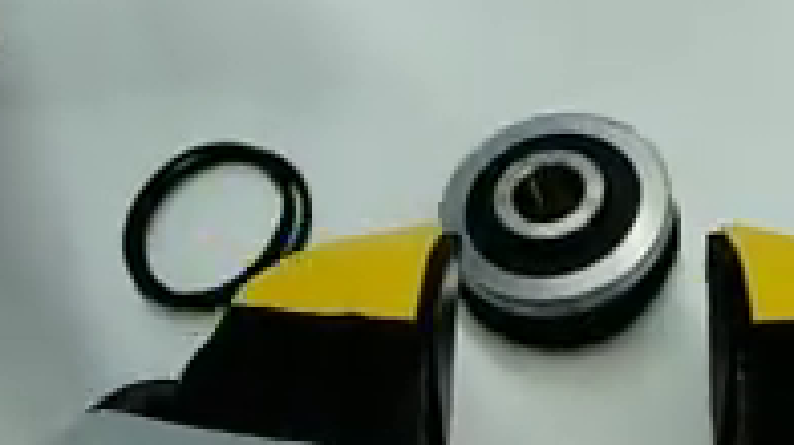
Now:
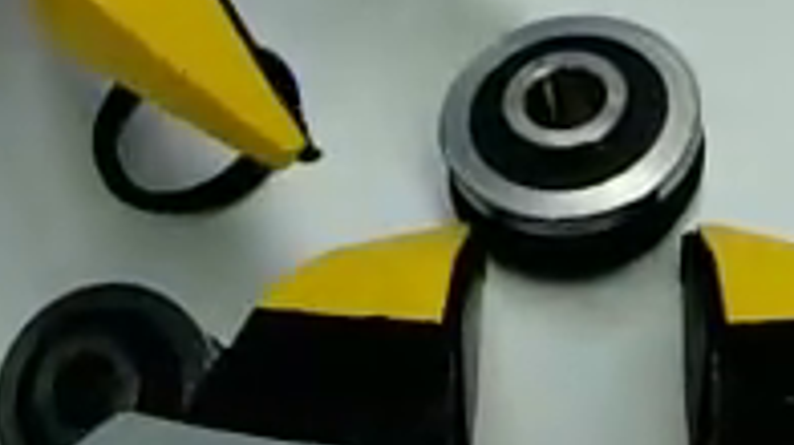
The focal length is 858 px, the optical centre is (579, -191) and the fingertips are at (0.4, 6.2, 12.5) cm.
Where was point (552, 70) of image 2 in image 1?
[536, 168]
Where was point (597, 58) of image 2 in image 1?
[576, 154]
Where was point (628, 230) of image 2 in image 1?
[611, 307]
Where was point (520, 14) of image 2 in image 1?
[506, 114]
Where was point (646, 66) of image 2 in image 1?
[620, 158]
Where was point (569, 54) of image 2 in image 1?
[550, 152]
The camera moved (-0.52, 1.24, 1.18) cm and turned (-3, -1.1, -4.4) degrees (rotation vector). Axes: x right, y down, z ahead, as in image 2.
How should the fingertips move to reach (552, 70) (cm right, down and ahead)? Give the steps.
Same point in image 1: (536, 168)
Lens distortion: too large to triangulate
Depth by eye ≈ 13.4 cm
Right of the camera = (x - centre x) * depth / focal length = (552 - 579) * 13.4 / 858 = -0.4 cm
Down from the camera = (y - centre y) * depth / focal length = (70 - (-191)) * 13.4 / 858 = 4.1 cm
From the fingertips = (right, down, depth) - fingertips = (-0.4, 4.1, 13.4) - (0.4, 6.2, 12.5) = (-0.8, -2.1, 0.9) cm
Between the fingers? no
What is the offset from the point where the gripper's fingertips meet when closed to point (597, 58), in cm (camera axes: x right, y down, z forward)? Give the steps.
Same point in image 1: (576, 154)
Lens distortion: too large to triangulate
Depth by eye ≈ 13.5 cm
Right of the camera = (x - centre x) * depth / focal length = (597 - 579) * 13.5 / 858 = 0.3 cm
Down from the camera = (y - centre y) * depth / focal length = (58 - (-191)) * 13.5 / 858 = 3.9 cm
From the fingertips = (right, down, depth) - fingertips = (0.3, 3.9, 13.5) - (0.4, 6.2, 12.5) = (-0.1, -2.3, 1.0) cm
Between the fingers? no
